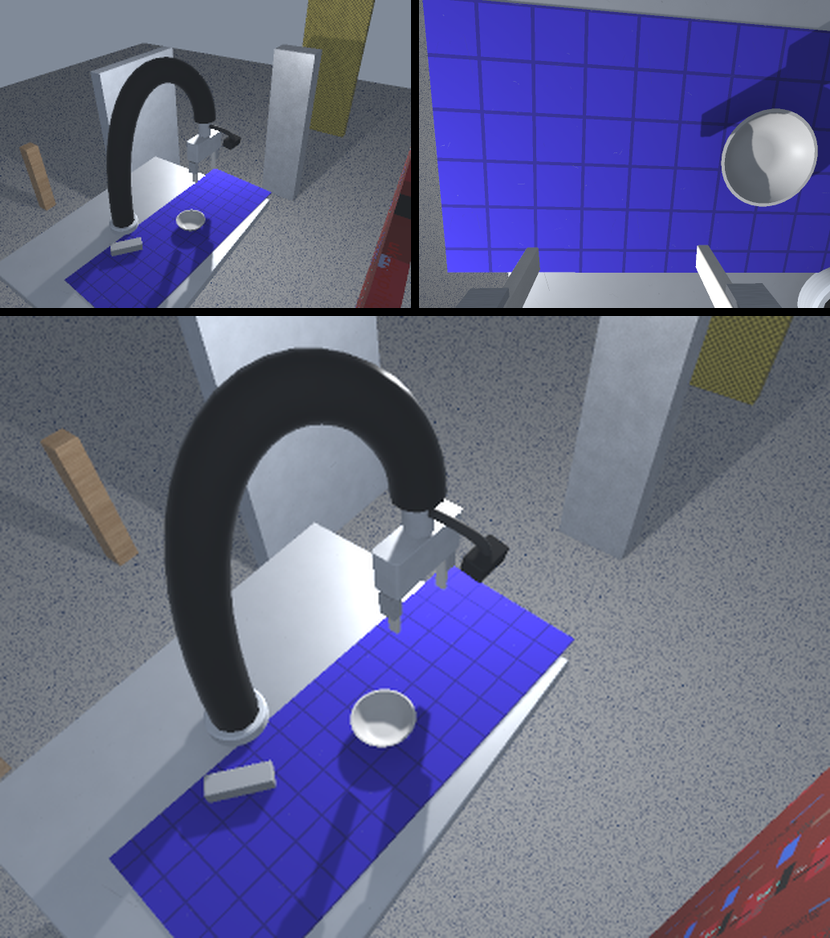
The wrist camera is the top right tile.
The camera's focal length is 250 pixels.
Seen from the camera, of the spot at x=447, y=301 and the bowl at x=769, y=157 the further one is the spot at x=447, y=301.
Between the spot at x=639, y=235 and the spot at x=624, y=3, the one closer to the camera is the spot at x=624, y=3.
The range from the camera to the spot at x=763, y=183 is 25.2 centimetres.
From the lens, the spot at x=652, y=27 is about 22.2 centimetres away.
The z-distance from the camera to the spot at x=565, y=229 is 25.4 centimetres.
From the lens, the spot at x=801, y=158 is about 24.0 centimetres away.
